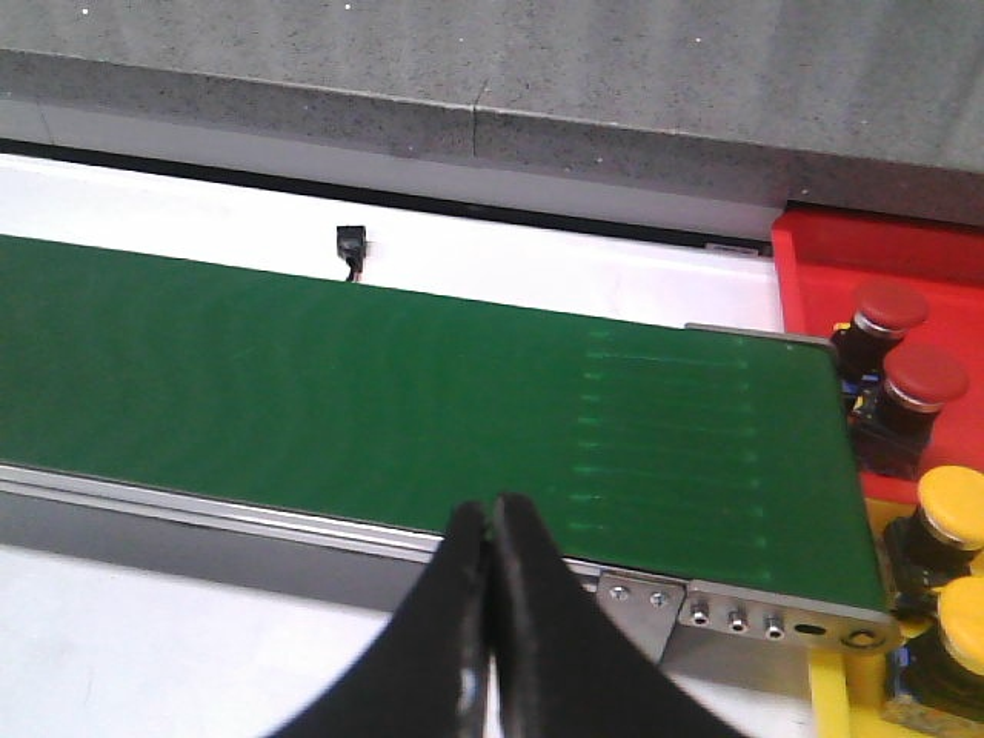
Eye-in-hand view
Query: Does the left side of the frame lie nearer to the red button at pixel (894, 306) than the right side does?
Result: no
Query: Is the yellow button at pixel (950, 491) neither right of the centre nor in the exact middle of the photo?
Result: no
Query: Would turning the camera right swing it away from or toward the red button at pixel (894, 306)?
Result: toward
